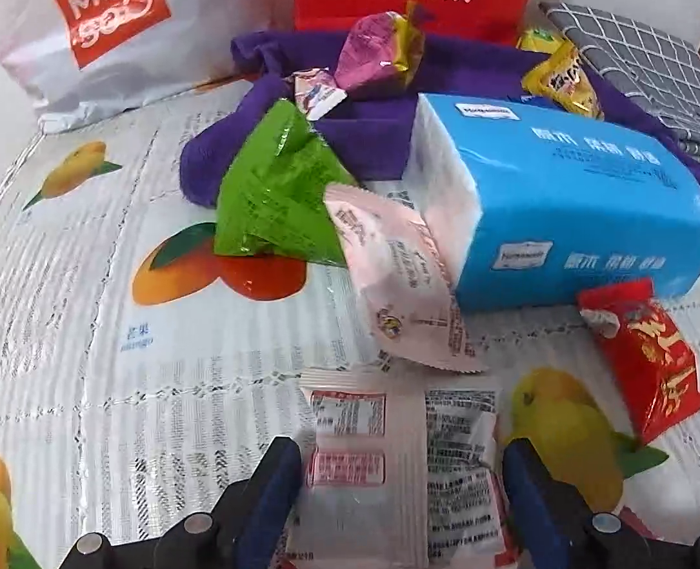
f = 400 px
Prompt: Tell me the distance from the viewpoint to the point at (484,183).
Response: around 124mm

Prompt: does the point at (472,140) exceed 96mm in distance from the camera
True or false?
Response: true

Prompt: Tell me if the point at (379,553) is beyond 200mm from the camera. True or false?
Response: false

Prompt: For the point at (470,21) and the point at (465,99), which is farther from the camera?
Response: the point at (470,21)

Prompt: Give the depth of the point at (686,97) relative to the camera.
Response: around 361mm

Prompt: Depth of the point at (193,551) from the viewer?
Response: around 61mm

